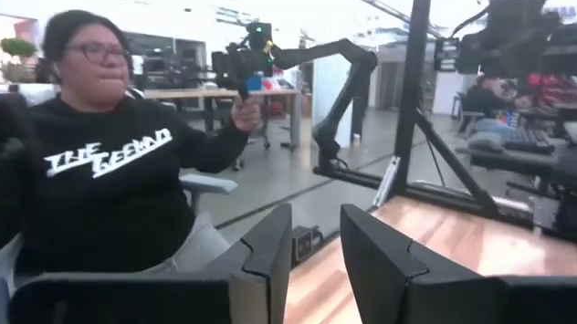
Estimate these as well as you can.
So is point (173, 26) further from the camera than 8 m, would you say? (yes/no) no
